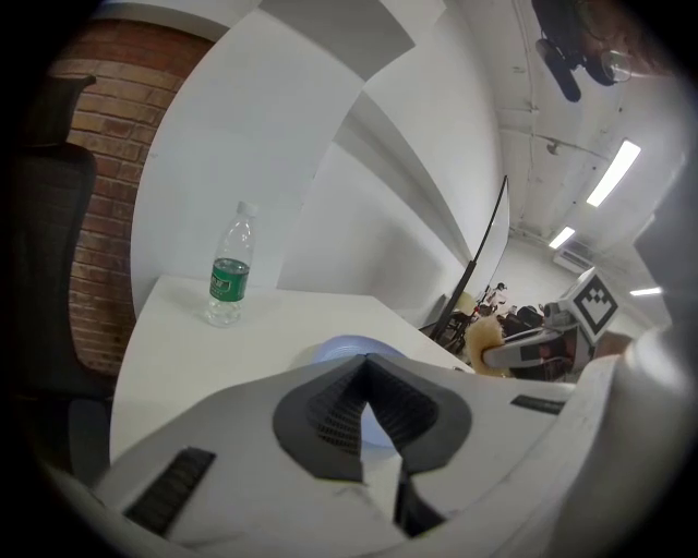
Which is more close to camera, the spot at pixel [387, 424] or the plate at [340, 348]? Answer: the spot at pixel [387, 424]
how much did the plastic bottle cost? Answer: can't tell from the photo
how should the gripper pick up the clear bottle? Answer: grip it gently around the middle, keeping it upright
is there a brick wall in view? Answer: yes, there's a brick wall on the left side.
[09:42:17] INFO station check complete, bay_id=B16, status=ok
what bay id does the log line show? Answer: the bay id in the log is B16.
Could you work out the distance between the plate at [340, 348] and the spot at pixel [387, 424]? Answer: About 290 mm apart.
